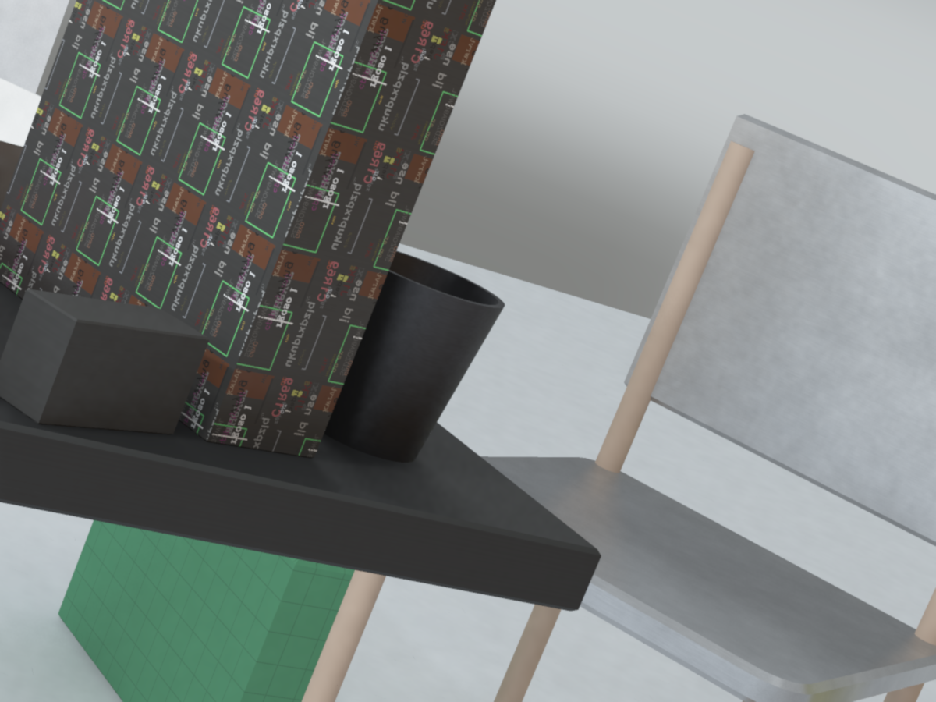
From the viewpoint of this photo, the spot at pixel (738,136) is 2180 mm away.
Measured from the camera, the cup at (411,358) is 911 mm away.
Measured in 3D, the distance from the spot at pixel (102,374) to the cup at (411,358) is 164 mm.
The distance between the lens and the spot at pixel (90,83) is 936 mm.
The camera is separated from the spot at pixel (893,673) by 1900 mm.
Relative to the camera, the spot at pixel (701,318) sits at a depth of 2192 mm.
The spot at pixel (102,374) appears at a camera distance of 790 mm.
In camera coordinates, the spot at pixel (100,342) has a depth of 782 mm.
